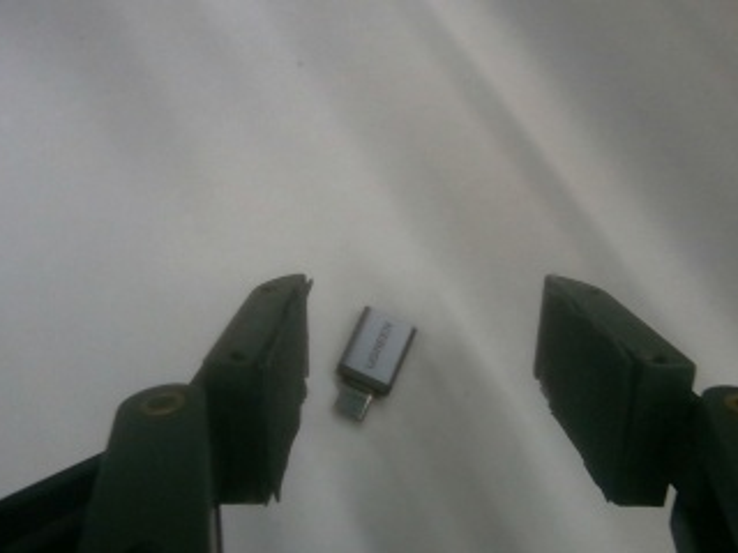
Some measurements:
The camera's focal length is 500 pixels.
What is the depth value of the spot at pixel (492, 496)?

124 mm.

In this picture, how far from the camera is the small grey adapter seen at (377, 351)?

126 mm.

Depth to the spot at pixel (31, 171), please.

139 mm.

Tell me how far into the scene the spot at pixel (190, 139) sits, measured from the camera.

144 mm.

